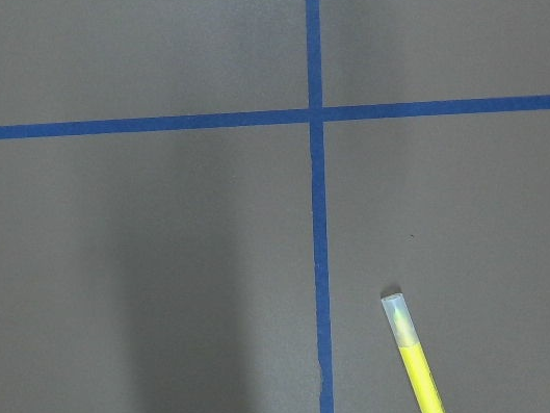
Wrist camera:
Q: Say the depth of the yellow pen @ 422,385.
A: 34.6cm.
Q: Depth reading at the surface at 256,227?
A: 35.6cm.
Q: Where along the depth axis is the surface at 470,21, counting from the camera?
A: 35.1cm.
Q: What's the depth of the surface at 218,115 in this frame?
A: 35.7cm.
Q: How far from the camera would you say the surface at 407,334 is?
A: 34.6cm.
